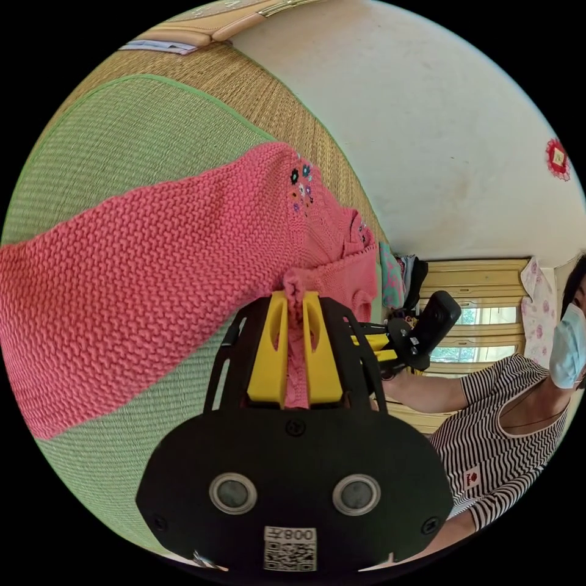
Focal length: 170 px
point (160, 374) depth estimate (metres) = 0.089
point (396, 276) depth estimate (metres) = 0.814
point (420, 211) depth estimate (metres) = 0.666
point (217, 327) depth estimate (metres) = 0.123
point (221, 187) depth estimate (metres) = 0.136
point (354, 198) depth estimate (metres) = 0.502
